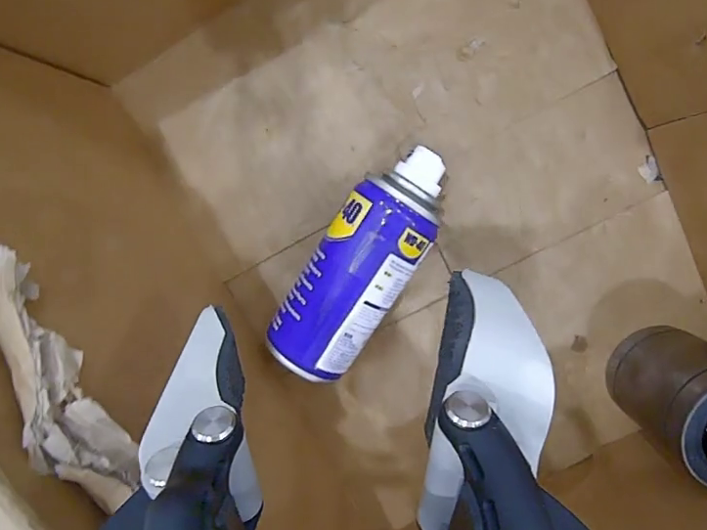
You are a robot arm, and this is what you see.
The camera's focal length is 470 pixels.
Question: What gripper opening do I need for the blue spray can (cm)? No need to be exact. Just the number.
Answer: 4

Question: The blue spray can — real length (cm)? No need to be exact. Just the number.
Answer: 12

Question: I want to know how far the dark metal cylinder is from the camera. [cm] No need to be exact. Just the number.
Answer: 17

